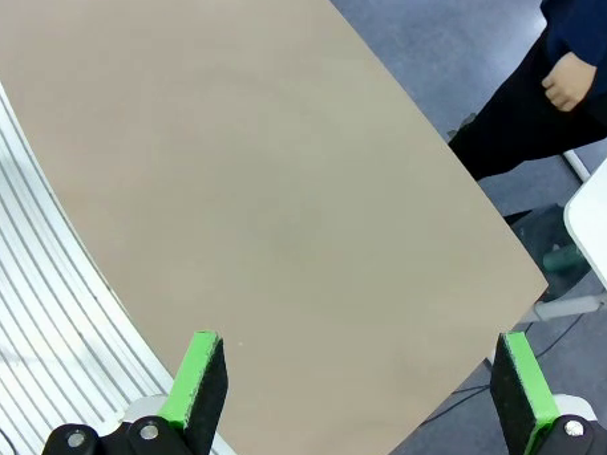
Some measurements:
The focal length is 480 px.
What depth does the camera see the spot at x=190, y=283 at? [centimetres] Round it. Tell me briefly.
68 cm, roughly.
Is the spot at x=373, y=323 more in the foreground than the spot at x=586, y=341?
Yes
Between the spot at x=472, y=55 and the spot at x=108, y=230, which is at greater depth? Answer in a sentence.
The spot at x=472, y=55 is further.
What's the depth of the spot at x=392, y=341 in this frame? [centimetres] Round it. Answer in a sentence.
It's 72 cm away.
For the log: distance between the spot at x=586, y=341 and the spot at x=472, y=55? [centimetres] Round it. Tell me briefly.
142 cm
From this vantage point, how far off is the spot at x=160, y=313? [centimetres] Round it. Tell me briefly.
Estimated at 66 cm.
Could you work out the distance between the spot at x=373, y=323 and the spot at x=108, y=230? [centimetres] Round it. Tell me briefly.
About 42 cm, straight-line.
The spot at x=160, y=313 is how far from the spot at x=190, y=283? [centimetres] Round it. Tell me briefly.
Just about 6 cm.
